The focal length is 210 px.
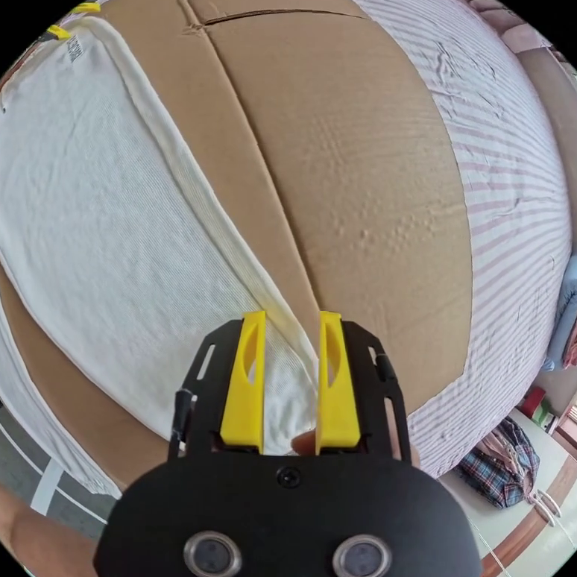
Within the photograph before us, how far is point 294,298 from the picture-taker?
21.7cm

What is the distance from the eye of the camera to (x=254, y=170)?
0.613ft

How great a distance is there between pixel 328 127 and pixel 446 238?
22.3 centimetres

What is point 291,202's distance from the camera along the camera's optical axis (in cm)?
20.3

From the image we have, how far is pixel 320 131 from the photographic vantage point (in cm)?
19.3

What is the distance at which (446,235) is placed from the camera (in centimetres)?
25.6

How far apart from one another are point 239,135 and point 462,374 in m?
0.596

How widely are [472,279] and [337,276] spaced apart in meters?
0.282

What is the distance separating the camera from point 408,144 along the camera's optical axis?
0.709 ft

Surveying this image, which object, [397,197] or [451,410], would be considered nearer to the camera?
[397,197]

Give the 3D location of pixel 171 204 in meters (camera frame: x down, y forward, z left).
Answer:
(-0.082, 0.174, 0.110)

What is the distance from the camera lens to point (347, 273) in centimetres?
23.1

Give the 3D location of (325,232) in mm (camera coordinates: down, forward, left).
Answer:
(-59, 216, -39)

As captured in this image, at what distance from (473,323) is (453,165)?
0.295 meters

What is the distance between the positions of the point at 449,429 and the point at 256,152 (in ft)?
2.630

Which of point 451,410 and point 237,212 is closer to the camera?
point 237,212

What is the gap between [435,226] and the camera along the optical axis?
0.248 m

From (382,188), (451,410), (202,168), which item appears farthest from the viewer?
(451,410)

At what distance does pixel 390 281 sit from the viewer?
0.246 meters

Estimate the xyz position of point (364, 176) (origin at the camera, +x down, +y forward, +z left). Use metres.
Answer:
(-0.129, 0.213, -0.084)

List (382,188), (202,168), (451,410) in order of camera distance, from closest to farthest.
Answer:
(202,168) < (382,188) < (451,410)

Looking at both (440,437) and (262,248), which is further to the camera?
(440,437)

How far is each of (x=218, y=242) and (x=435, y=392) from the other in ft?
1.553
